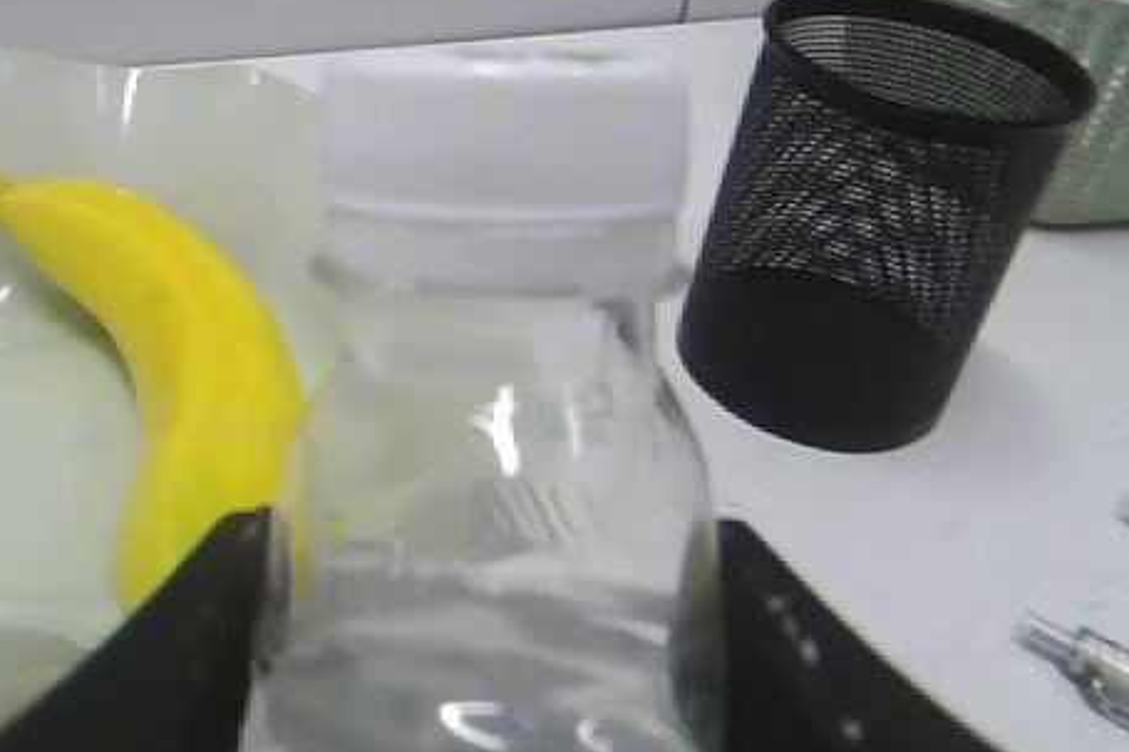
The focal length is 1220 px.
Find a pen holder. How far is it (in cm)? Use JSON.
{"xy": [909, 117], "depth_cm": 27.5}
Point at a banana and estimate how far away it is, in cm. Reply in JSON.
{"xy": [219, 398], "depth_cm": 24.3}
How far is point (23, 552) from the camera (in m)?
0.259
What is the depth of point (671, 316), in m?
0.365
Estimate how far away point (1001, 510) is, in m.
0.312
